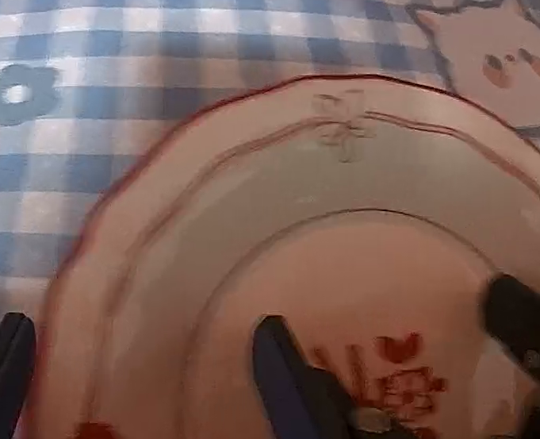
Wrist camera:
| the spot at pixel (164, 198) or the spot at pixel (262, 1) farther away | The spot at pixel (262, 1). |
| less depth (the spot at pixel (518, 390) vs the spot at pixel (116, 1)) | The spot at pixel (518, 390). |
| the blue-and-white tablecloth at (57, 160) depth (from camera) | 0.146 m. |
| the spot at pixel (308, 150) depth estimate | 0.138 m. |
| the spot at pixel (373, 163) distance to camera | 0.145 m. |
